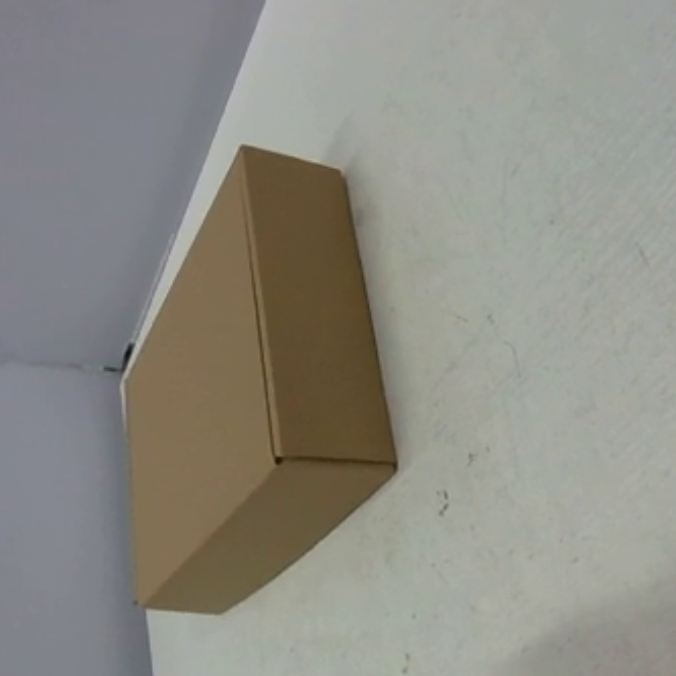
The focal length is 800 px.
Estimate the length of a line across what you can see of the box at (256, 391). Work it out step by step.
True size ≈ 22.1 cm
Opposite edges: (241, 149), (269, 578)
Apparent size = √((269 - 241)² + (578 - 149)²) = 430 px
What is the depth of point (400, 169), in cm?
36.2
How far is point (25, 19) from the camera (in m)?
0.496
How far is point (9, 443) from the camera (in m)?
0.772
